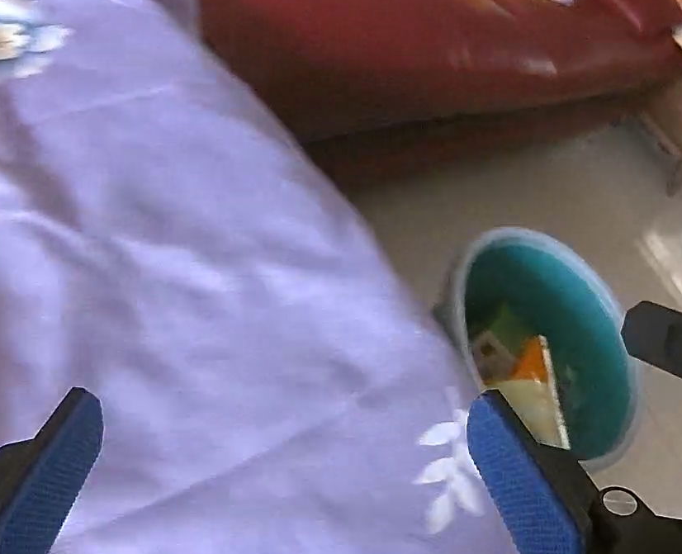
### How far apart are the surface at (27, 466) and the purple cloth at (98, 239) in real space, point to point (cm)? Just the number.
19.0

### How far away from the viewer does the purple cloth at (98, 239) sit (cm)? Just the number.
24.2

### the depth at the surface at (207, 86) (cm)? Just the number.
33.6

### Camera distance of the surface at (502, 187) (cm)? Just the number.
122.4

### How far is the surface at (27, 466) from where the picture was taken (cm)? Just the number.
7.4

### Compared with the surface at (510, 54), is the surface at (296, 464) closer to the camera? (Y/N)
Y.

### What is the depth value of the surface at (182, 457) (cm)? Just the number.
20.2

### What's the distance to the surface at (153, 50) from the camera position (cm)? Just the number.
34.4

